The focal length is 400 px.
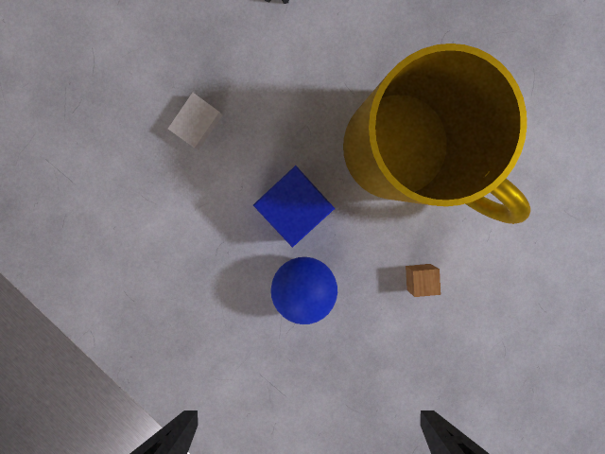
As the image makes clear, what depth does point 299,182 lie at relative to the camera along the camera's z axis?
235mm

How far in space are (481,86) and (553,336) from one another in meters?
0.20

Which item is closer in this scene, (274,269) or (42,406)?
(274,269)

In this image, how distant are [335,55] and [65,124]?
0.18 metres

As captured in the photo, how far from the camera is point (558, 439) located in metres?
0.29

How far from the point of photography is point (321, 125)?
0.874 feet

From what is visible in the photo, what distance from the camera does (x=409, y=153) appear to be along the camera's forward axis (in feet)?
0.87

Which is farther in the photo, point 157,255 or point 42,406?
point 42,406

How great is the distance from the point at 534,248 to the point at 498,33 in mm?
147

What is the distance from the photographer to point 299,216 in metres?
0.24

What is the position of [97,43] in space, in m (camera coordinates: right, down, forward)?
(-0.132, -0.119, 0.257)

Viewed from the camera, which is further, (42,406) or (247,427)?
(42,406)

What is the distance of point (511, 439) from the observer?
293 mm

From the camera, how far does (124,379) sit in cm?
28.1

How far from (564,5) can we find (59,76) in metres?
0.34

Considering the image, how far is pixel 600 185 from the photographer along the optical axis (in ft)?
0.91

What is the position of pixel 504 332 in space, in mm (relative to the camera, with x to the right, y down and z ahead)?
(144, 75, 285)
